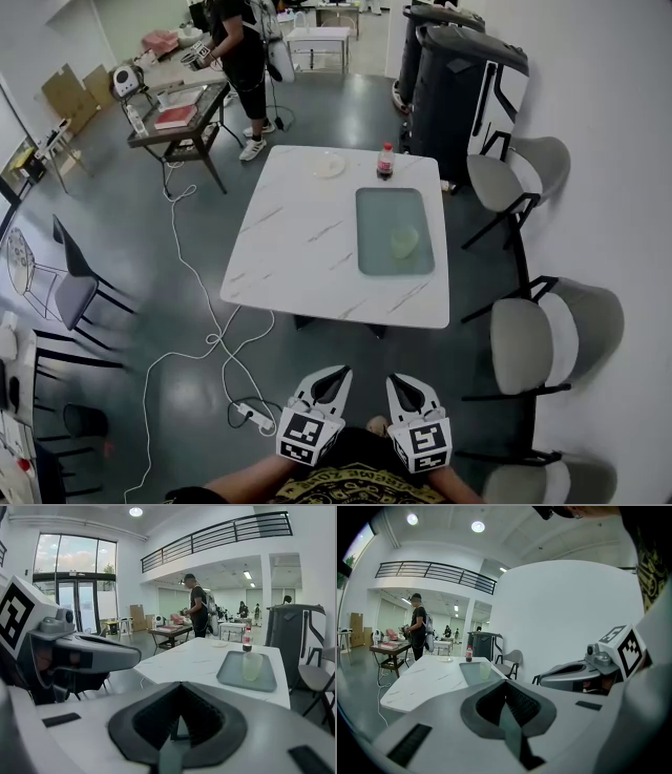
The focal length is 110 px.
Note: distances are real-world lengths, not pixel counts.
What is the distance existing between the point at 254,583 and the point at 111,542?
7.389 meters

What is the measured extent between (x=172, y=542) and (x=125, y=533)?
2.580 metres

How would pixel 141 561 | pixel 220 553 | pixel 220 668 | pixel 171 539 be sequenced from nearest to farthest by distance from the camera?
pixel 220 668
pixel 220 553
pixel 171 539
pixel 141 561

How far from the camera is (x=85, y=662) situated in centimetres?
11.6

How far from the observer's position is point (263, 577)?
1.906m

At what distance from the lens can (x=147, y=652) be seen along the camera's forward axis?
296.8 cm

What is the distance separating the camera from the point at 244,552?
2.017 meters

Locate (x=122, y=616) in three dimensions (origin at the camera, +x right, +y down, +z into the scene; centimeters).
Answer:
(-212.0, -110.1, 523.6)

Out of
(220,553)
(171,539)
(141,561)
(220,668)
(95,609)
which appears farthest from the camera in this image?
(141,561)

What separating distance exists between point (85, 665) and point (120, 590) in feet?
18.642

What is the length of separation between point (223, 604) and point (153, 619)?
539.1cm

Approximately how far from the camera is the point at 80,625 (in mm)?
4264

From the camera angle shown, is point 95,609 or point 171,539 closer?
point 171,539

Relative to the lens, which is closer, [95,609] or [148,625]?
[95,609]

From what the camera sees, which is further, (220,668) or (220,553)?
(220,553)

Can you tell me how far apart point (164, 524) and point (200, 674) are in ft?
19.665

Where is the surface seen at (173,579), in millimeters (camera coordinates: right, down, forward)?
(239, -2987, 5202)

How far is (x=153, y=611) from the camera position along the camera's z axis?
20.686ft

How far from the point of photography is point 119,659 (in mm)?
138

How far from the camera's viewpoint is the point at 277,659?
18.81 inches

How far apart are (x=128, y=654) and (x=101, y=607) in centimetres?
559.8

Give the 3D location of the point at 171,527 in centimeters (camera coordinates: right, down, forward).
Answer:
(4.3, -457.6, 340.8)

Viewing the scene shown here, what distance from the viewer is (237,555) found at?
85.56 inches
